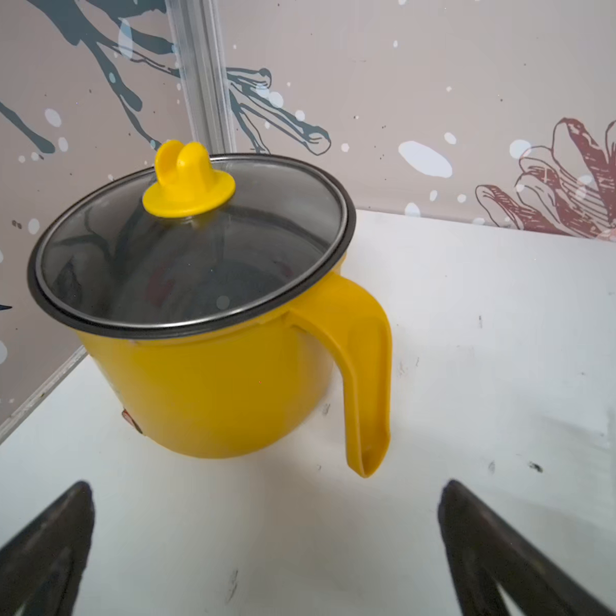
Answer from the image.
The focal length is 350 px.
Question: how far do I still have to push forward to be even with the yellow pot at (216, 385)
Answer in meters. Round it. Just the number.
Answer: 0.06

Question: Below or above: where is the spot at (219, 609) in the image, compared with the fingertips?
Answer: below

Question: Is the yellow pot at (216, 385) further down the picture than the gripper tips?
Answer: no

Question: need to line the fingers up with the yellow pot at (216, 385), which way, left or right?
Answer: left

